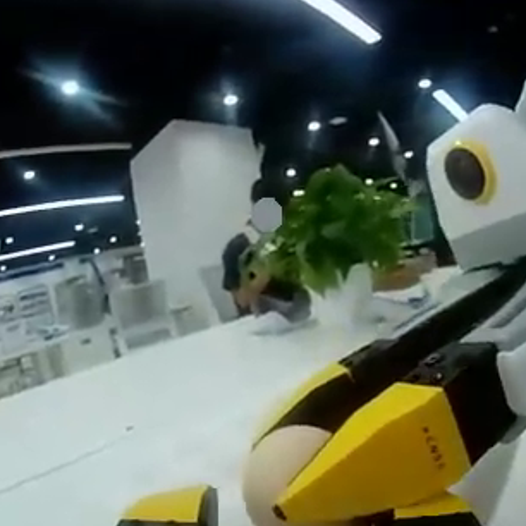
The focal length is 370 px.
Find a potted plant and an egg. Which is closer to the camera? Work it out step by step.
Potted plant: at (339, 236), depth ≈ 67.0 cm
Egg: at (279, 456), depth ≈ 9.8 cm
Comparison: 9.8 < 67.0
Closer: egg
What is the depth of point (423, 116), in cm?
405.1
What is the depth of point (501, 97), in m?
3.544
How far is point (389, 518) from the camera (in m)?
0.082
